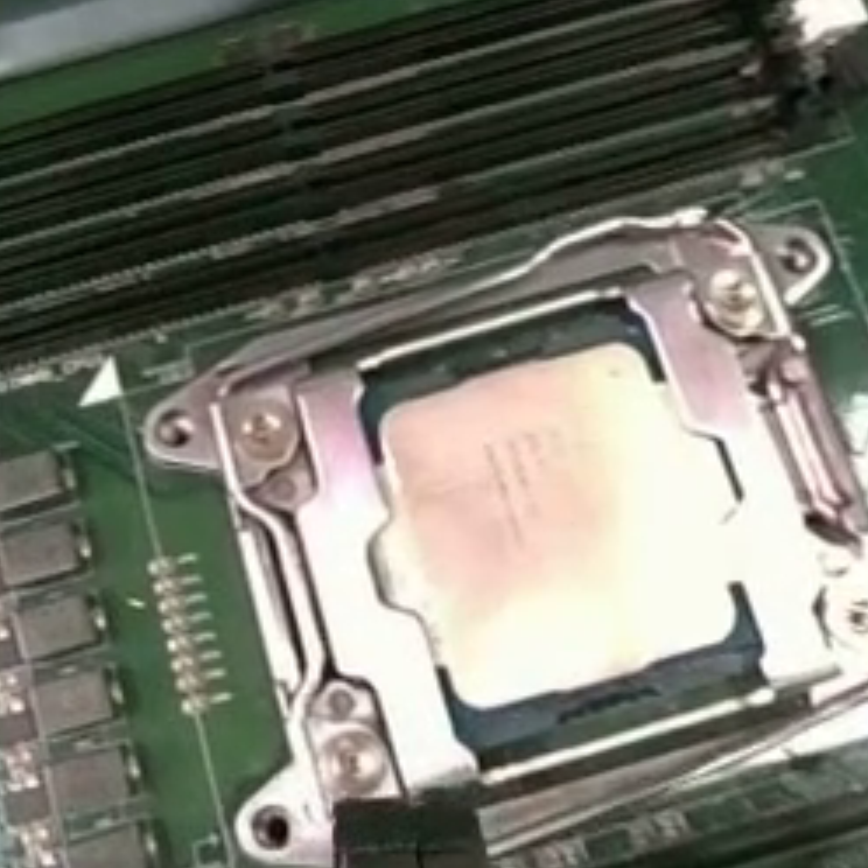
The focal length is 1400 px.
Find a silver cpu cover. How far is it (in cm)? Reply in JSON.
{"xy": [568, 512], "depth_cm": 18.6}
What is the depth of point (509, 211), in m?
0.21
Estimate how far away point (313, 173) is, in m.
0.21
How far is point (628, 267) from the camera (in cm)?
20.1
